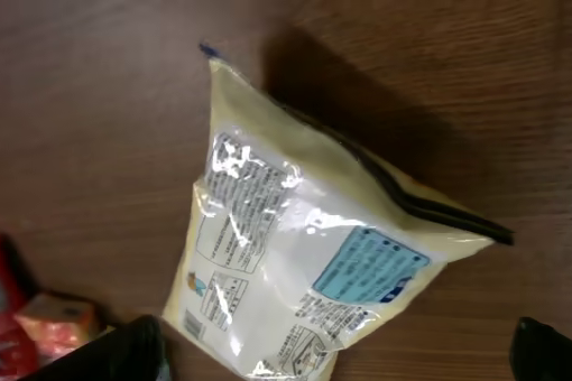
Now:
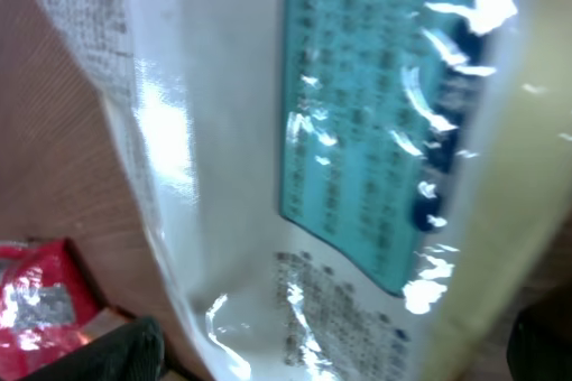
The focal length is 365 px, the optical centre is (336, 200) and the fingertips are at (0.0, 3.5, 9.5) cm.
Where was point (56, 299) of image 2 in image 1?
out of view
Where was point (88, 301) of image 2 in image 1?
[19, 289]
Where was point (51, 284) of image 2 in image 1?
out of view
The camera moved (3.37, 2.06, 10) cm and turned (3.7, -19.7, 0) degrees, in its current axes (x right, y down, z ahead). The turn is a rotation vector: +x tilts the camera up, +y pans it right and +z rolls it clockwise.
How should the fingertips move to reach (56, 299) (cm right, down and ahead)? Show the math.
Same point in image 1: out of view, so can't triangulate
Estimated depth ≈ 25.0 cm
Right of the camera ≈ -19.4 cm
Down from the camera ≈ 6.9 cm
From the fingertips = (right, down, depth) − fingertips = (-19.4, 6.9, 25.0) − (0.0, 3.5, 9.5) = (-19.4, 3.4, 15.5) cm
Is that point where the fingertips would close? no
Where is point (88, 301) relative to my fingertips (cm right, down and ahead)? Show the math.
Same point in image 1: (19, 289)
Lens distortion: small
Corrected for the turn = (19, 289) rotated by (-3.7, 19.7, 0) degrees = (191, 295)
Parallax in x = 191 − 88 = 103 px
Pixels from centre = 191 − 336 = -145 px
Depth = (focal length × move right − pixels from centre × move ahead) ÷ parallax = (365 × 3.37 − (-145) × 10) ÷ 103 = (1230.05 − (-1450)) ÷ 103 = 2680.05 ÷ 103 = 26.0 cm
Right of the camera ≈ -17.9 cm
Down from the camera ≈ 7.3 cm
From the fingertips = (right, down, depth) − fingertips = (-17.9, 7.3, 26.0) − (0.0, 3.5, 9.5) = (-17.9, 3.8, 16.5) cm
Is that point where the fingertips would close? no
